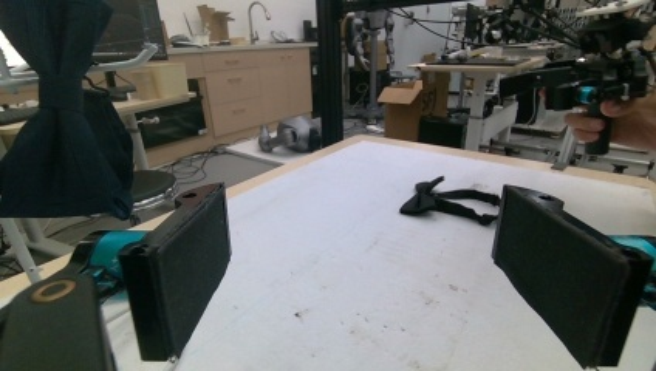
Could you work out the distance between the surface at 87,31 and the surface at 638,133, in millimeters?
Around 499 mm.

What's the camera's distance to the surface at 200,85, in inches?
Around 109.8 in.

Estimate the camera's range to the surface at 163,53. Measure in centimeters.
The camera is 182.5 cm from the surface at 163,53.

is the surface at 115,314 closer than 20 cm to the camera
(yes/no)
No

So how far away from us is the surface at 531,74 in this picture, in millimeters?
406 mm from the camera.

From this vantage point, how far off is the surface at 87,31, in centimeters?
16.2 cm or so.

